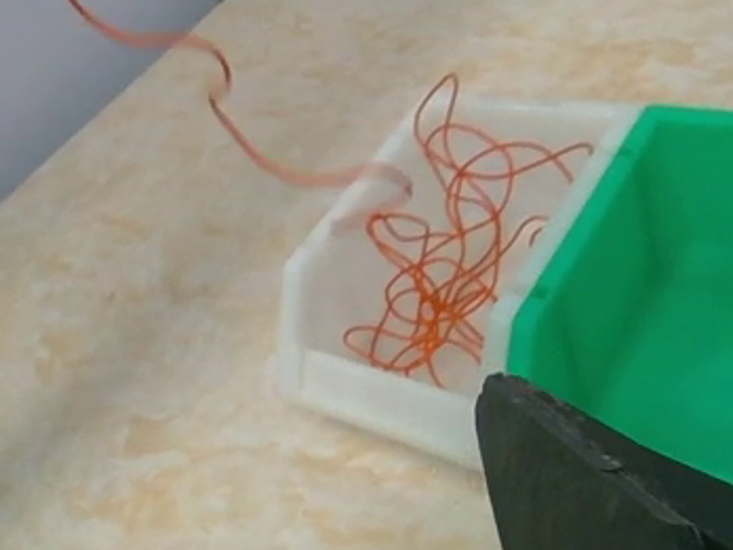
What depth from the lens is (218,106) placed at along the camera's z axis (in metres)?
0.745

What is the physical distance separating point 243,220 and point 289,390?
0.647 feet

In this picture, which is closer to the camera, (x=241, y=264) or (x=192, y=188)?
(x=241, y=264)

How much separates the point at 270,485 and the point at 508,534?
324 millimetres

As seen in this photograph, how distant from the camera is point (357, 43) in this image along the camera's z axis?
2.438 feet

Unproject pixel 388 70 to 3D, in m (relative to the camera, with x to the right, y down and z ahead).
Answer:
(0.014, -0.155, 0.697)

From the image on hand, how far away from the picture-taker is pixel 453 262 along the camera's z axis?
0.514 meters

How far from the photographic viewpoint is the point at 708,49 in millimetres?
592

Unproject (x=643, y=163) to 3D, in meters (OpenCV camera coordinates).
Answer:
(0.123, -0.051, 0.428)

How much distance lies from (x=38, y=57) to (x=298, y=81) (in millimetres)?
254

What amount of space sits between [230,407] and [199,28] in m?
0.498

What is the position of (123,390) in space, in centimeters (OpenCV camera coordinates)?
(-14.6, 6.9, 53.1)

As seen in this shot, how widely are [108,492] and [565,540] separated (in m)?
0.404

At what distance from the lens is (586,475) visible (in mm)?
109

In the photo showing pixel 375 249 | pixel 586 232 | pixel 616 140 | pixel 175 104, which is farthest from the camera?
pixel 175 104

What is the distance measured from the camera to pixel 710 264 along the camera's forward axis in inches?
18.24

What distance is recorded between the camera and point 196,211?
64.0cm

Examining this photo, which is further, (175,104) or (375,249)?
(175,104)

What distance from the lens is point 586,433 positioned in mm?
117

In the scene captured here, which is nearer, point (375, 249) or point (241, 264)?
point (375, 249)

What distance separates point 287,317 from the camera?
444 mm

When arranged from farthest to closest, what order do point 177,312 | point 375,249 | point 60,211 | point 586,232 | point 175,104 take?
point 175,104, point 60,211, point 177,312, point 375,249, point 586,232

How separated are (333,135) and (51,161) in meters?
0.279
